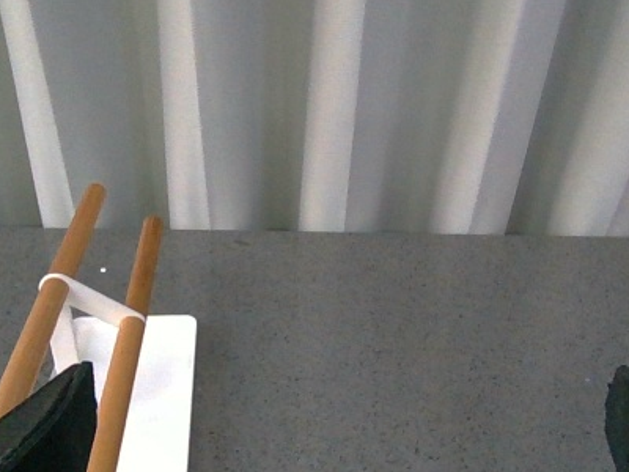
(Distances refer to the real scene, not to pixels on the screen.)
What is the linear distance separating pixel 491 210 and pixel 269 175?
25.3cm

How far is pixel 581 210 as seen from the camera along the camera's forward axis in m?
0.728

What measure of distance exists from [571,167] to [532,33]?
6.94 inches

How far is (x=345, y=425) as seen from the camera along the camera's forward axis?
0.458 meters

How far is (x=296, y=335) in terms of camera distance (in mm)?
546

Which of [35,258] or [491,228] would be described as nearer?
[35,258]

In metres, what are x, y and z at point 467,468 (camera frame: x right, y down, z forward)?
(0.106, 0.161, 0.432)

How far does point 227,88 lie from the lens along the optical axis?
2.002 feet

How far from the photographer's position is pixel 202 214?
2.230 ft

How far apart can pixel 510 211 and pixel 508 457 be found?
0.367 m

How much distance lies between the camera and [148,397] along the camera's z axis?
1.522ft

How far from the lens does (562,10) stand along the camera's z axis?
60.8 cm

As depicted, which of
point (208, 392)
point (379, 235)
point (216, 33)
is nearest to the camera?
point (208, 392)

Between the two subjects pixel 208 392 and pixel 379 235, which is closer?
pixel 208 392

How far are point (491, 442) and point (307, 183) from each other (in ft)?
1.110

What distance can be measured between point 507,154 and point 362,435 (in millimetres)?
368

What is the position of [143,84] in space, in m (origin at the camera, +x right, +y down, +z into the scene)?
(-0.173, -0.153, 0.633)

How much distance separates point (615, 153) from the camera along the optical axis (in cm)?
67.8

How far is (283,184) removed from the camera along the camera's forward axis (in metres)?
0.702

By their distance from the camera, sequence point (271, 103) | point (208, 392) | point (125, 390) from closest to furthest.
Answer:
point (125, 390)
point (208, 392)
point (271, 103)

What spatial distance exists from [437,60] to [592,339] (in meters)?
0.305

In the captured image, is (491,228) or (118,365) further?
(491,228)

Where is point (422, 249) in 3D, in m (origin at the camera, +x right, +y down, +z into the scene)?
(0.117, 0.015, 0.693)
